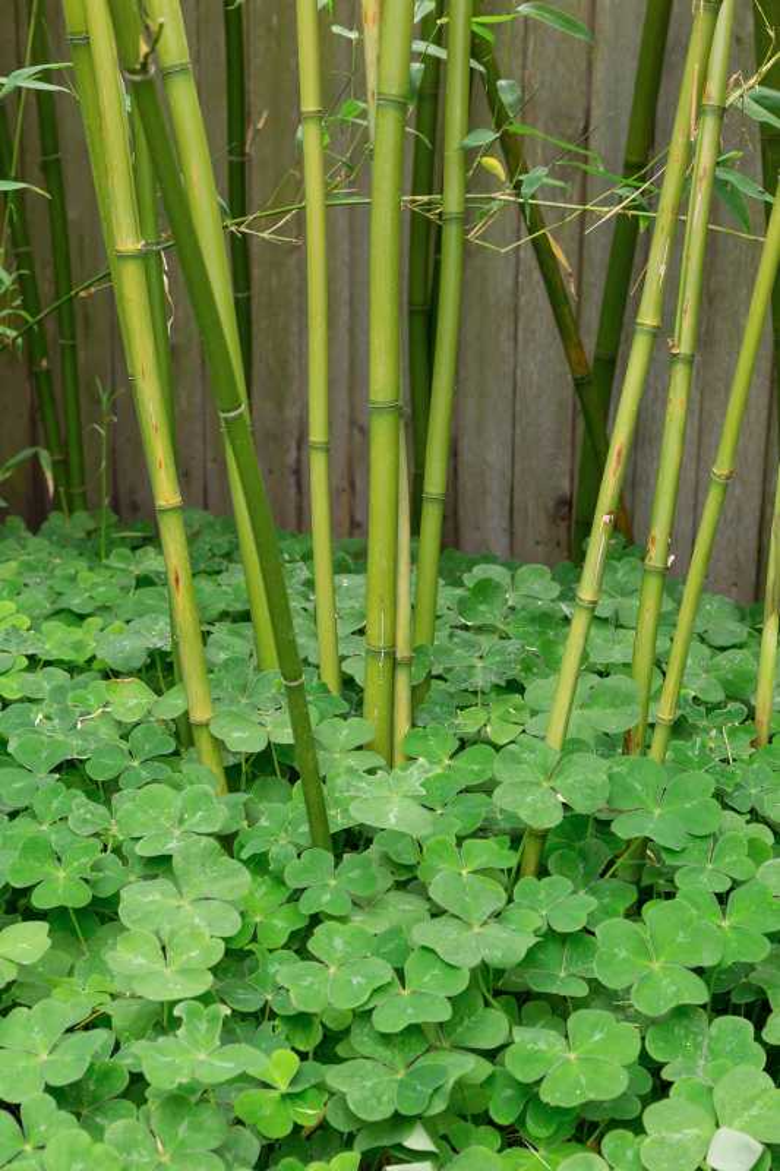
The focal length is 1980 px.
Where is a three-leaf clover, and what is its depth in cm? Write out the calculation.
Position in the image: (575, 1059)
Endpoints: (507, 1066), (638, 1050)
Span in the image = √((638 - 507)² + (1066 - 1050)²) = 132 px
Real span ≈ 7.5 cm
Depth = focal length · real span / span in the image = 1980 · 7.5 / 132 = 112.5 cm
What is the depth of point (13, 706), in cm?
139.3
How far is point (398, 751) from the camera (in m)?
1.36
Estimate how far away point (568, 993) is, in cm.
116.3
